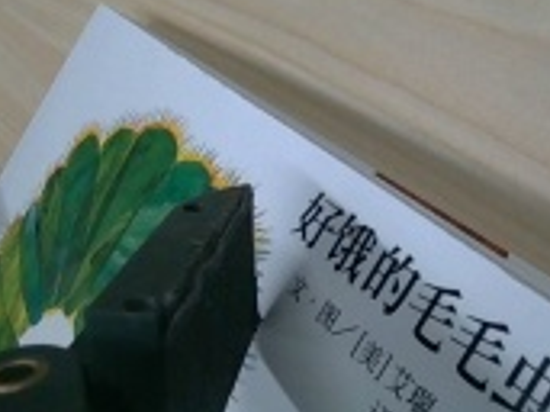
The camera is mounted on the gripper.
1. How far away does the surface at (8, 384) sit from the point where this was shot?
6.9 cm
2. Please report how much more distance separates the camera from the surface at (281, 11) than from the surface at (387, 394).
9.2 cm
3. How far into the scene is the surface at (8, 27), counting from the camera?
26.6 cm
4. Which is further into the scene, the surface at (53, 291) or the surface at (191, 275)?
The surface at (53, 291)
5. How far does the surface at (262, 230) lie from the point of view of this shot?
12.2 cm
